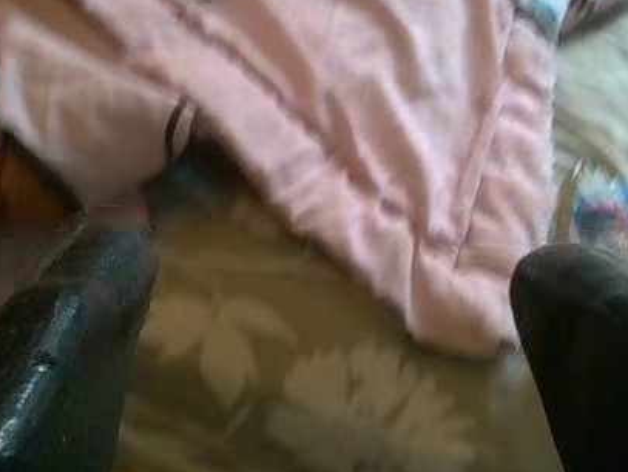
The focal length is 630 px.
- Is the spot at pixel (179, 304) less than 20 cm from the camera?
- No
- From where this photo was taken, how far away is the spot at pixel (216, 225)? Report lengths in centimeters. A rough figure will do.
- About 34 cm
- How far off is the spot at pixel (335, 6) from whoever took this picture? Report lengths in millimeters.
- About 420 mm
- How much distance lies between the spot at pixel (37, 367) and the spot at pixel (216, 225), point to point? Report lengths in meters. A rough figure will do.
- About 0.28 m
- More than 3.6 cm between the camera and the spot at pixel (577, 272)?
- Yes
